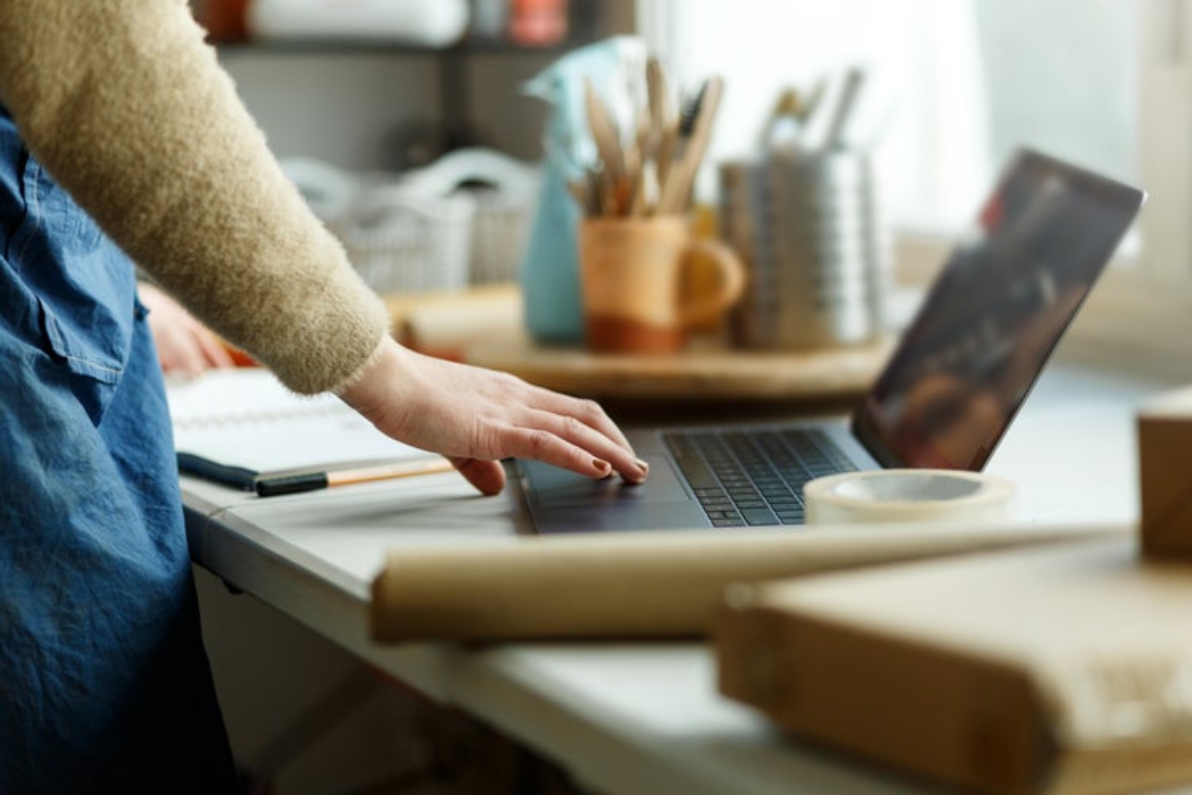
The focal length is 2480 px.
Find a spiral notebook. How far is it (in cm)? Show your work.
Location: (274, 431)
Edges: (172, 415), (442, 460)
Apparent size = √((442 − 172)² + (460 − 415)²) = 274 px
True size ≈ 16.9 cm
Distance from the camera = focal length × true size / apparent size = 2480 × 16.9 / 274 = 153.0 cm
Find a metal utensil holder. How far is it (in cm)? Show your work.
Location: (806, 248)
Edges: (792, 151), (820, 345)
Apparent size = √((820 − 792)² + (345 − 151)²) = 196 px
True size ≈ 14.1 cm
Distance from the camera = focal length × true size / apparent size = 2480 × 14.1 / 196 = 178.4 cm
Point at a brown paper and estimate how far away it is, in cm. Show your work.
Location: (631, 576)
Edges: (371, 608), (1121, 531)
Apparent size = √((1121 − 371)² + (608 − 531)²) = 754 px
True size ≈ 31.5 cm
Distance from the camera = focal length × true size / apparent size = 2480 × 31.5 / 754 = 103.6 cm
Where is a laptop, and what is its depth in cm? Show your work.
Location: (914, 383)
Edges: (537, 531), (1143, 197)
Apparent size = √((1143 − 537)² + (531 − 197)²) = 692 px
True size ≈ 39.4 cm
Distance from the camera = focal length × true size / apparent size = 2480 × 39.4 / 692 = 141.2 cm
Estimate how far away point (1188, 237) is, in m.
1.780
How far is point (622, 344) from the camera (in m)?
1.758
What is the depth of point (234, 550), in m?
1.283
